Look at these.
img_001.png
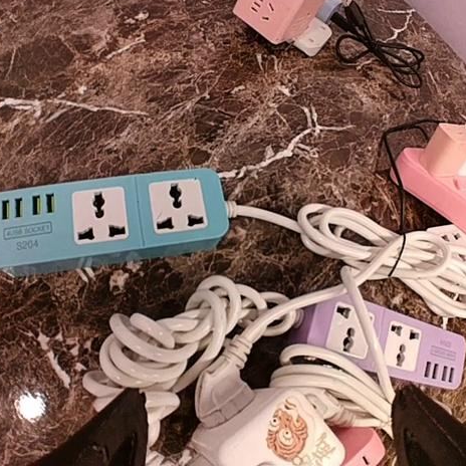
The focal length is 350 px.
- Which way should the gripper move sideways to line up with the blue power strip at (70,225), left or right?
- left
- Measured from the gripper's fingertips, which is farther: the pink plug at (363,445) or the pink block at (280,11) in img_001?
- the pink block
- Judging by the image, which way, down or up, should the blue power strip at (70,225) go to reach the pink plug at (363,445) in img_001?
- down
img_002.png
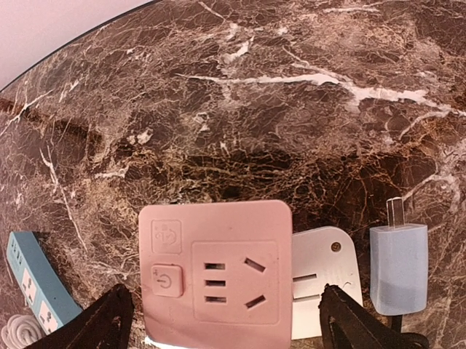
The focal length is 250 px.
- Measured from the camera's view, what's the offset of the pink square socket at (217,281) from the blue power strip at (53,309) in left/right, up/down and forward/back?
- 170 mm to the right, then 96 mm up, then 100 mm back
